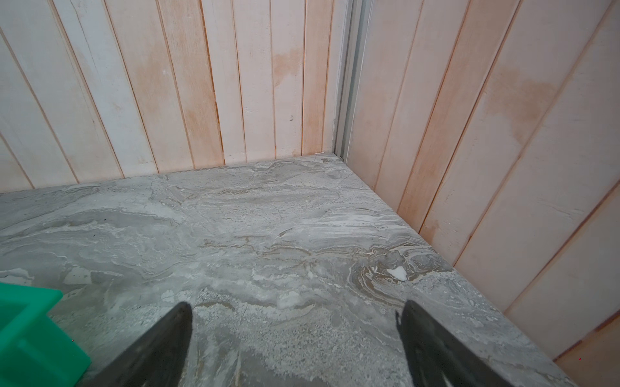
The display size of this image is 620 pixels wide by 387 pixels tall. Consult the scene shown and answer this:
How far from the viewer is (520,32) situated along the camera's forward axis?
0.22 metres

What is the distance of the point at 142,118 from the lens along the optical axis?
16.26 inches

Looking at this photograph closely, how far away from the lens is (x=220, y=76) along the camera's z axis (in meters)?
0.42

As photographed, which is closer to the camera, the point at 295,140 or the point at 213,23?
the point at 213,23

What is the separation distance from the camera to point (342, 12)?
42.9 cm

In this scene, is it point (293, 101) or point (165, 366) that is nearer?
point (165, 366)

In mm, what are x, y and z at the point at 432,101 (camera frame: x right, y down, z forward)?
(200, -122, 318)

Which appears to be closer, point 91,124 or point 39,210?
point 39,210

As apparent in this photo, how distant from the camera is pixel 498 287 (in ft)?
0.88

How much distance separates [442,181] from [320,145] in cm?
29.4

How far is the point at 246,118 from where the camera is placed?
0.47m

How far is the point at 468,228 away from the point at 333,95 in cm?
35.8

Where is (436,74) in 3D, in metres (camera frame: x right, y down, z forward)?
(0.198, -0.153, 0.306)

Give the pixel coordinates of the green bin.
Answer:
(30, 322)

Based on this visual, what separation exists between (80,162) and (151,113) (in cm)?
16.1

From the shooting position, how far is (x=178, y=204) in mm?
346

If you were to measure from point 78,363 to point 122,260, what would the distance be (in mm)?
111

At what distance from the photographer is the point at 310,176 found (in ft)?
1.40
